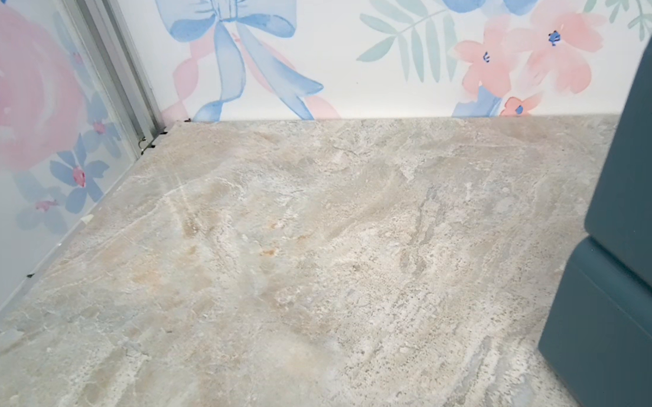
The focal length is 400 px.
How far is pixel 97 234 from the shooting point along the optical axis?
0.32 meters

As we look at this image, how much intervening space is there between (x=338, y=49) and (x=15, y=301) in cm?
33.0

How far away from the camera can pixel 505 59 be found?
0.40 m

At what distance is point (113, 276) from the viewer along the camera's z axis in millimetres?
274

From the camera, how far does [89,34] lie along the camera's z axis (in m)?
0.45

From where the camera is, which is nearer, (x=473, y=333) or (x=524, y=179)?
(x=473, y=333)

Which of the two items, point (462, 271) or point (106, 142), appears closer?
point (462, 271)

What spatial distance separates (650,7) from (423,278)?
0.35 m

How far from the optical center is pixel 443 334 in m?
0.20

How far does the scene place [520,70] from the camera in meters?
0.41

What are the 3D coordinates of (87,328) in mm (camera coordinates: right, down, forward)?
(-135, 69, 242)

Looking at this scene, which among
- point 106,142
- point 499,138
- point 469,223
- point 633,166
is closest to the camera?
point 633,166

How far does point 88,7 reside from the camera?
17.39 inches

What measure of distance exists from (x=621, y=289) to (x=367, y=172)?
0.23 metres

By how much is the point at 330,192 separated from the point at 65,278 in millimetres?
185

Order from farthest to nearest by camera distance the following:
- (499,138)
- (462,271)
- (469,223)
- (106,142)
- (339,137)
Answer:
(106,142) → (339,137) → (499,138) → (469,223) → (462,271)

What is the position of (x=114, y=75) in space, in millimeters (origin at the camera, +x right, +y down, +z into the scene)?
(-212, -120, 466)

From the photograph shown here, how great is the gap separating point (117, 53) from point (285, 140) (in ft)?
0.66

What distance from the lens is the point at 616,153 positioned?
124 millimetres

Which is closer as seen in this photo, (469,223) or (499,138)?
(469,223)

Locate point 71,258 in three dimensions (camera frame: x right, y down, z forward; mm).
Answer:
(-172, 38, 297)

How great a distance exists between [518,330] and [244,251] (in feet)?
0.59

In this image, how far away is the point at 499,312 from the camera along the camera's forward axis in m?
0.20
